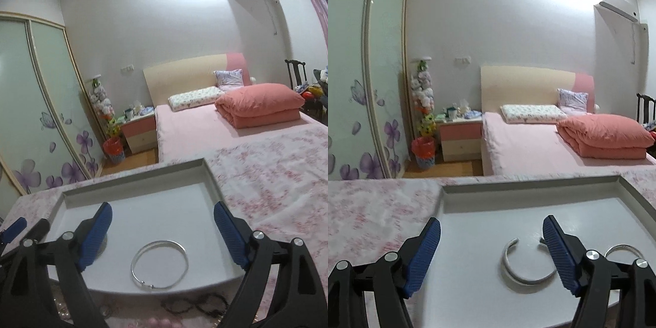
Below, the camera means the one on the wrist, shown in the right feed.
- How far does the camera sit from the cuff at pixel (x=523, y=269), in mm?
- About 175 mm.
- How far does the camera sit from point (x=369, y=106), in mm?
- About 1137 mm.
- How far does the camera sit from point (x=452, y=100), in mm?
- About 2026 mm.
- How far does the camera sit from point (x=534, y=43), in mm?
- About 1797 mm.
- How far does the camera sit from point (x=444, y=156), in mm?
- About 1969 mm.
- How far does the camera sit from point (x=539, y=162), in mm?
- About 1057 mm.
